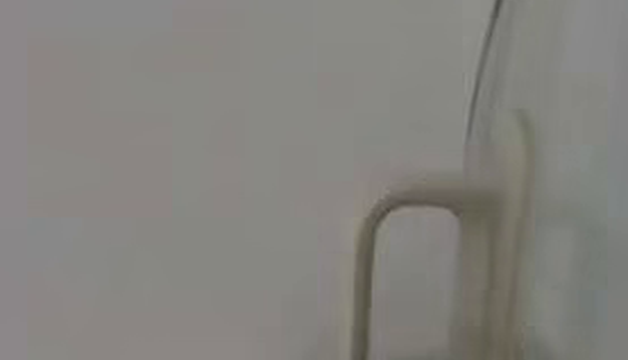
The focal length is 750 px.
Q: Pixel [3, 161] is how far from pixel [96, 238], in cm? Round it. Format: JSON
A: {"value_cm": 9}
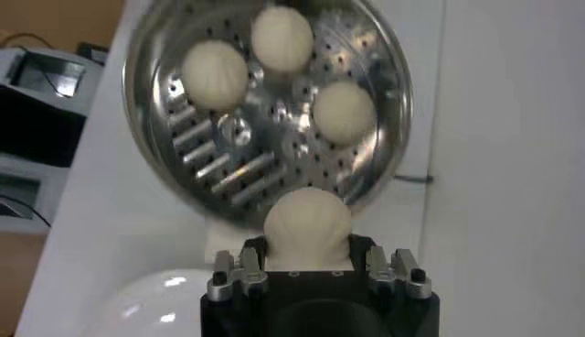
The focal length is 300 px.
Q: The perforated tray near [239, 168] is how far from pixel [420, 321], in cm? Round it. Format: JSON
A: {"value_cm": 27}
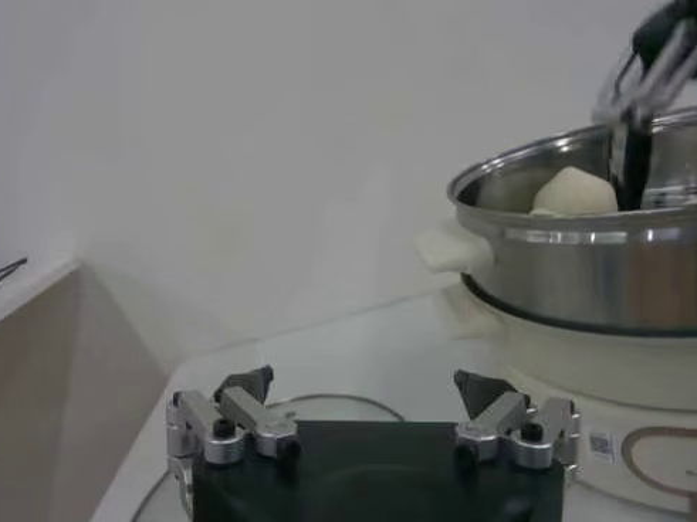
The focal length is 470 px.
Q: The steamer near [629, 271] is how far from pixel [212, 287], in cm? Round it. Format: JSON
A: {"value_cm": 58}
